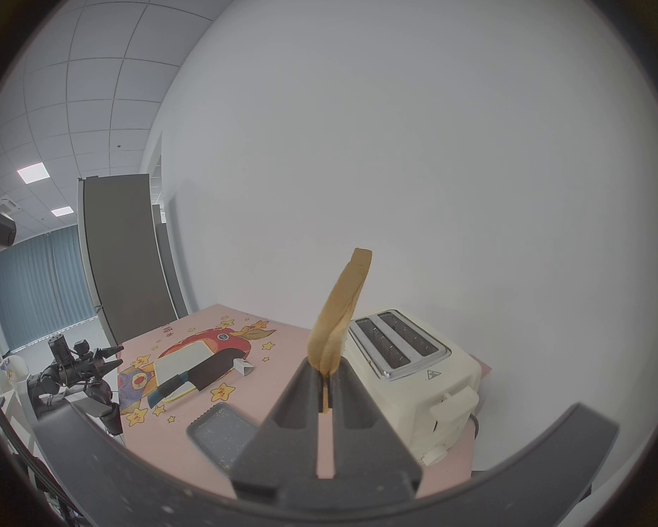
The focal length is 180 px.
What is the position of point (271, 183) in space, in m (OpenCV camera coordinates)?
(-0.185, -0.258, 0.547)

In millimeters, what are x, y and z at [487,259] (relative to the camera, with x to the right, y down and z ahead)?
(313, -7, 293)

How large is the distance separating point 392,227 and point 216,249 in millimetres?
824

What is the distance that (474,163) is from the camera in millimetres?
269

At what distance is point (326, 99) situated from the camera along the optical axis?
381mm

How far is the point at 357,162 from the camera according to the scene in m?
0.395

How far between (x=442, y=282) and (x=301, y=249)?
382 mm

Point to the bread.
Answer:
[339, 314]

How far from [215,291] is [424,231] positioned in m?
1.049

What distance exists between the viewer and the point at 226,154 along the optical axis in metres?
0.641

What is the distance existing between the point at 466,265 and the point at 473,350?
214mm

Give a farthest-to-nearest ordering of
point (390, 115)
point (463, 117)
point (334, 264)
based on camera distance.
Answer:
point (334, 264) → point (390, 115) → point (463, 117)

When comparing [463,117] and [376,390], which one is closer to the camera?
[376,390]

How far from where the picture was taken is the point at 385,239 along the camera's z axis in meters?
0.402

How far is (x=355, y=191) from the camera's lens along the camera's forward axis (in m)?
0.414

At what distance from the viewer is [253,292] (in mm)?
725

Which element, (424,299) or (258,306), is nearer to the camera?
(424,299)

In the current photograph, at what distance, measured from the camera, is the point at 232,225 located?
706 millimetres

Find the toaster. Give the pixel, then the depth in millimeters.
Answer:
(412, 378), 163 millimeters
